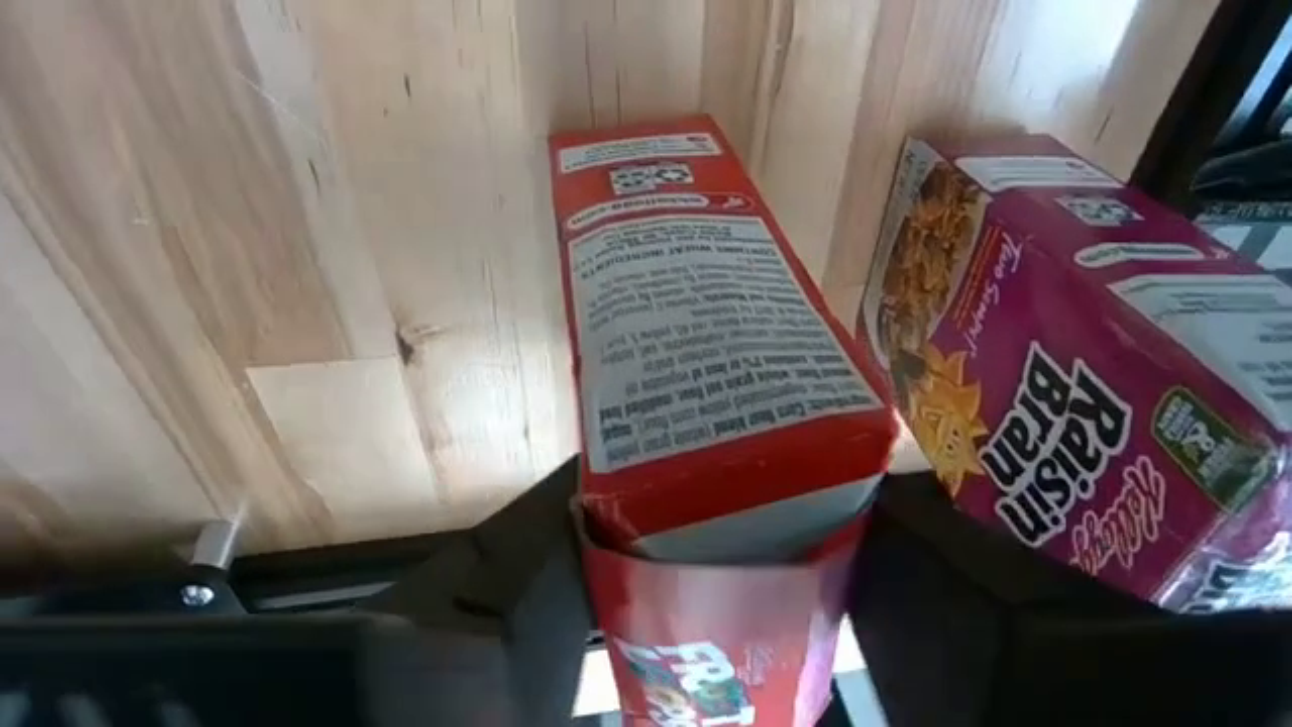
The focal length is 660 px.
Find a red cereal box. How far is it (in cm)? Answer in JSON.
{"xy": [707, 326], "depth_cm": 8.9}
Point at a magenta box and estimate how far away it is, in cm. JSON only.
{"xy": [1050, 427], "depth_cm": 13.7}
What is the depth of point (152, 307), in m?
0.17
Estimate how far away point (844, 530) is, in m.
0.08
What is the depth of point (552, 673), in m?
0.07
